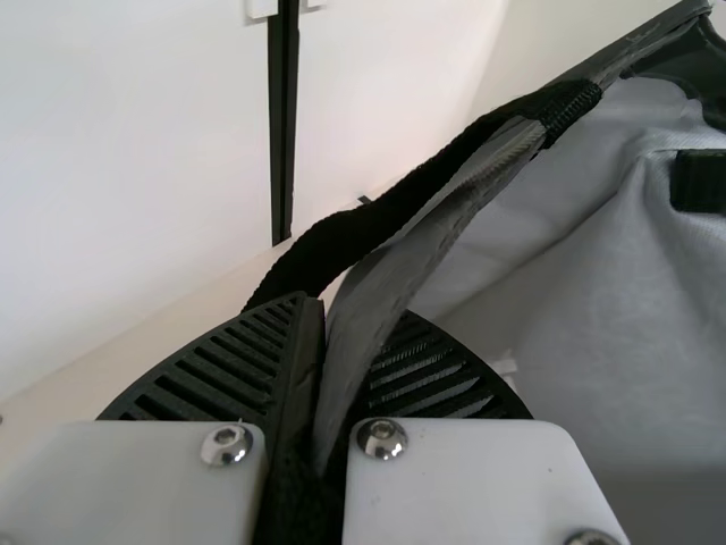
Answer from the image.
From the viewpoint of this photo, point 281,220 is 699 mm away.
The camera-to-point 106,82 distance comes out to 383 mm.
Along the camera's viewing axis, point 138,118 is 426 mm out.
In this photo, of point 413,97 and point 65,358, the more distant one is point 413,97.
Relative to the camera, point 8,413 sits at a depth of 502 mm.
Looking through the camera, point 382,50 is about 622 mm away.
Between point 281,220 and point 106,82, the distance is 342 mm.
